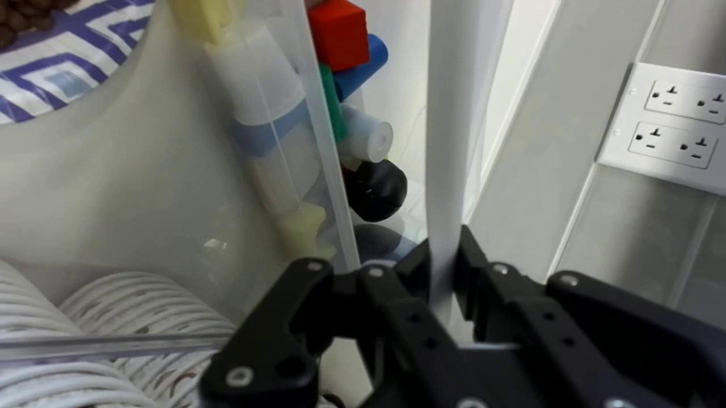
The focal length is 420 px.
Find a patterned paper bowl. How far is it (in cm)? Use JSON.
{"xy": [59, 61], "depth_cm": 16.0}
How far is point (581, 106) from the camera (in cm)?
43.6
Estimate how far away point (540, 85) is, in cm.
45.9
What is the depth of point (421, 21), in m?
0.43
